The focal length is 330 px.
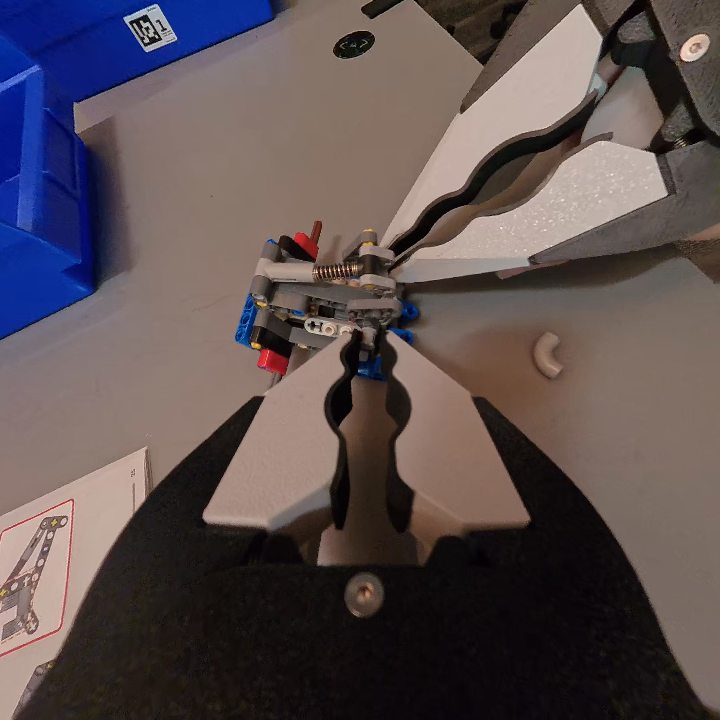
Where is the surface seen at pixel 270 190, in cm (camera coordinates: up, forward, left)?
(11.8, 23.5, 6.3)

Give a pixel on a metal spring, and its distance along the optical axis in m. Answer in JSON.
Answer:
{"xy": [336, 271], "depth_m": 0.130}

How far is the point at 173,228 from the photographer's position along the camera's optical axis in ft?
0.795

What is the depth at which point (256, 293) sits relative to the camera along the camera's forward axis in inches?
5.36

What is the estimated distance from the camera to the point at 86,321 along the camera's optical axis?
0.741 ft

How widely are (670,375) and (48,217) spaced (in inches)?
13.14

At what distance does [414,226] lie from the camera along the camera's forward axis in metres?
0.137

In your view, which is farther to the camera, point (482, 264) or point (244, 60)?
point (244, 60)

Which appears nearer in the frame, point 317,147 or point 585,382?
point 585,382

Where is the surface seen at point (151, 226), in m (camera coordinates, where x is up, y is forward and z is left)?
(0.099, 0.249, 0.154)

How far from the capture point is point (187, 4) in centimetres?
36.3

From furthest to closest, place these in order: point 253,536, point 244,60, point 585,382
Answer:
point 244,60 → point 585,382 → point 253,536

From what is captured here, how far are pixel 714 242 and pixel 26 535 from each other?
0.393 metres

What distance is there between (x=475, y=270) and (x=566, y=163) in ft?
0.142

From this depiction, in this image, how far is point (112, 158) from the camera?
0.296m

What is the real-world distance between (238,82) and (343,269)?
286 millimetres

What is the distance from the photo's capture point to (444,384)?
101 millimetres

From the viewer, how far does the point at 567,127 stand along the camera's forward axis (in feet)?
0.366

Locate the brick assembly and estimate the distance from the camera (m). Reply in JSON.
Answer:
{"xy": [323, 292], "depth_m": 0.141}
